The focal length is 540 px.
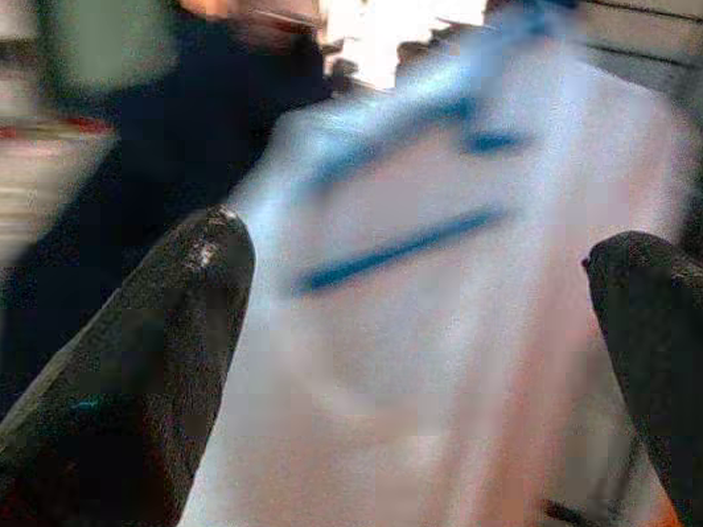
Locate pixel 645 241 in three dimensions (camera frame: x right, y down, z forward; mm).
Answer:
(51, -4, 91)

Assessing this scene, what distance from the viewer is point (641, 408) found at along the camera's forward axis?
0.085 meters

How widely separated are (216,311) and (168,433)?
1.9 cm

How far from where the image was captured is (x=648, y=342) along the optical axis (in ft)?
0.271

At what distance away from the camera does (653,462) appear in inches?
3.26

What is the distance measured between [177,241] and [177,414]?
0.027 m

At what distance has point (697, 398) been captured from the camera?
0.071 meters

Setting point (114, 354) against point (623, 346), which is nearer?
point (114, 354)

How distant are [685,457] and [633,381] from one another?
15 mm

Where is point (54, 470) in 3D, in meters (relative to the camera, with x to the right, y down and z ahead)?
(-0.032, 0.022, 0.060)

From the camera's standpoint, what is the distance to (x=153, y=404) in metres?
0.065

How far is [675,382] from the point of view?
0.076m

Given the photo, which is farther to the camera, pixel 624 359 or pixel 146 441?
pixel 624 359

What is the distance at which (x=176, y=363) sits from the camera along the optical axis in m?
0.069

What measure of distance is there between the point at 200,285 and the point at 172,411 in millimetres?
17

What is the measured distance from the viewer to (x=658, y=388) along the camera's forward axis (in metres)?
0.080

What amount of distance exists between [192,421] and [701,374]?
7.0cm

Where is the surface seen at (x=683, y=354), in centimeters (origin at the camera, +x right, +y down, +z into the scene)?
(4.7, 1.3, 7.4)

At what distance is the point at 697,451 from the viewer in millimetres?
72

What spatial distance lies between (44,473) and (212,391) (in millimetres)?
27
